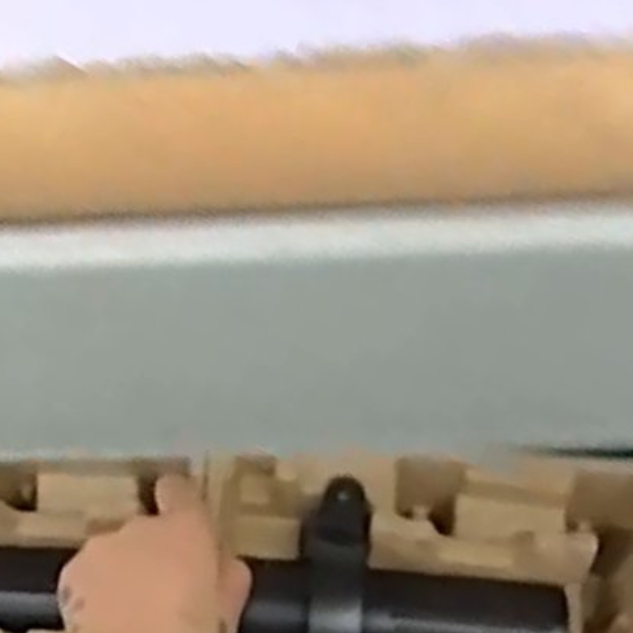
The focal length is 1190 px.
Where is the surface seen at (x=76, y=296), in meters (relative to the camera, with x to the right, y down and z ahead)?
(-0.187, -0.016, 0.919)

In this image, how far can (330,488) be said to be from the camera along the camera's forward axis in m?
0.605

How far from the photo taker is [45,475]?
635 mm

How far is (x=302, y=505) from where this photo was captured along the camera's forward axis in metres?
0.610

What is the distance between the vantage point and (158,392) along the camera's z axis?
94.4cm

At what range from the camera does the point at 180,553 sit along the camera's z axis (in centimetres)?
52.5

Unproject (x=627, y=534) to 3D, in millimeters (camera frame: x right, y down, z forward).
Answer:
(166, 118, 645)

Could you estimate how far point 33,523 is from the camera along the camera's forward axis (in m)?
0.619

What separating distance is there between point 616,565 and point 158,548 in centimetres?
26.0

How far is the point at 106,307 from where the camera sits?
92.1 centimetres

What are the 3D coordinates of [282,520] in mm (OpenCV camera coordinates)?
(-18, 111, 640)

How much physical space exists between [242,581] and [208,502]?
4.8cm

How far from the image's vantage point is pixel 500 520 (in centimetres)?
62.6

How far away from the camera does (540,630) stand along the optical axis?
0.595 meters

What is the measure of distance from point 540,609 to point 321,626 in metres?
0.119
